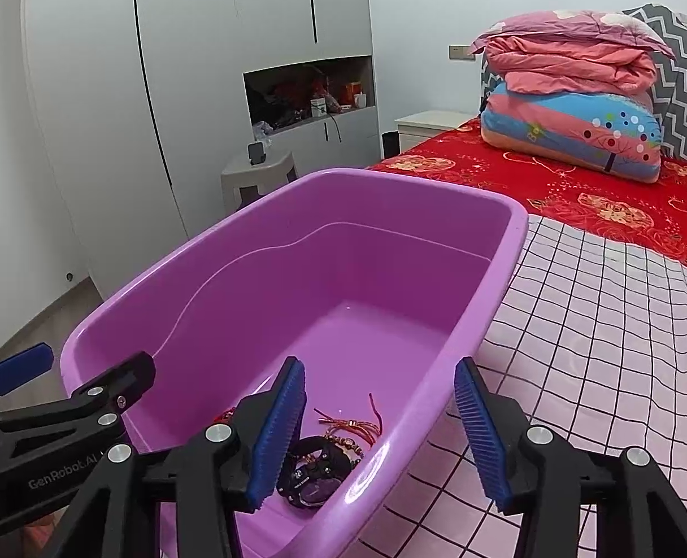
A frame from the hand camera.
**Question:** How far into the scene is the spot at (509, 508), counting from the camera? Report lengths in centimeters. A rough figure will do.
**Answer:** 6 cm

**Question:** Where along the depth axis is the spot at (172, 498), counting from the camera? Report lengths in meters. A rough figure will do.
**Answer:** 0.07 m

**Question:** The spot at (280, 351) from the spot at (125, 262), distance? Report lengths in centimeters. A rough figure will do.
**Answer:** 138 cm

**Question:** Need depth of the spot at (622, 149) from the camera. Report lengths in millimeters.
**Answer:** 731 mm

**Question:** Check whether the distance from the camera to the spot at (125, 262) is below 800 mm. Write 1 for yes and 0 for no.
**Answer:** 0

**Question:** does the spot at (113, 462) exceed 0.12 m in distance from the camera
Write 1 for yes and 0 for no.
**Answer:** 0

